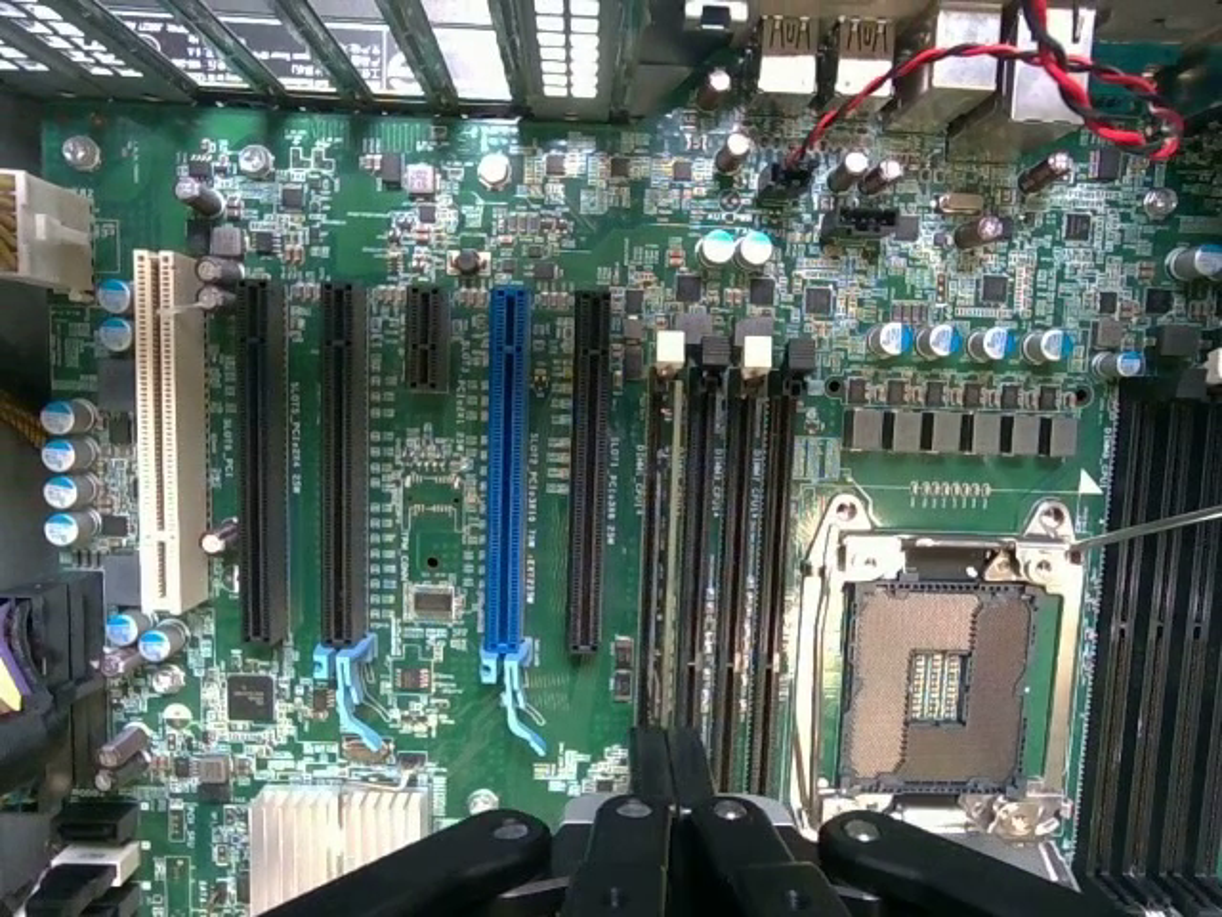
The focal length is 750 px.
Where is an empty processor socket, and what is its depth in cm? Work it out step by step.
Position in the image: (942, 688)
Endpoints: (929, 791), (942, 585)
Size in the image = sqrt((942 - 929)^2 + (791 - 585)^2) = 206 px
True size ≈ 5.8 cm
Distance from the camera = focal length * true size / size in the image = 750 * 5.8 / 206 = 21.1 cm
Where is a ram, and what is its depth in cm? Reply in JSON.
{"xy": [661, 545], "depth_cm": 19.9}
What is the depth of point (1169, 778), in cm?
20.9
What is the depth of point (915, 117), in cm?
18.2
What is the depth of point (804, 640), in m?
0.203
